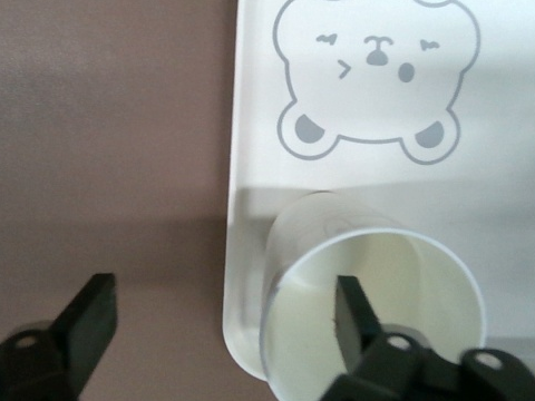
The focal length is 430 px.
I'm teleoperating. How do I nudge the gripper in its own frame to get to the cup at column 422, row 292? Measure in centimetres. Number only. Use signs: + is left and up and forward.
(-8, +0, +1)
Is the tray at column 422, row 80 less than 6.1 centimeters from where the fingers end? (yes/no)
No
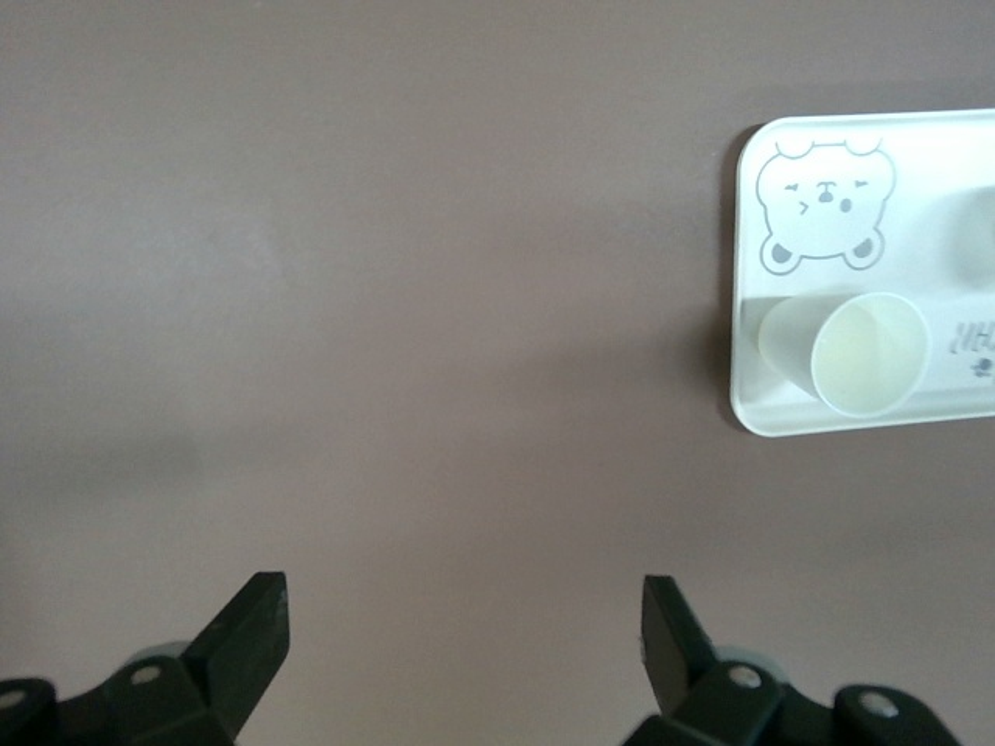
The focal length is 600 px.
I'm teleoperating. How do I nudge the gripper in its own frame to get to the tray at column 865, row 202? Measure in centimetres. Number only. Use signs: + is left and up and forward.
(-27, +16, +27)
Is the cup at column 879, row 364 less than 20 centimeters from where the fingers end? (yes/no)
No
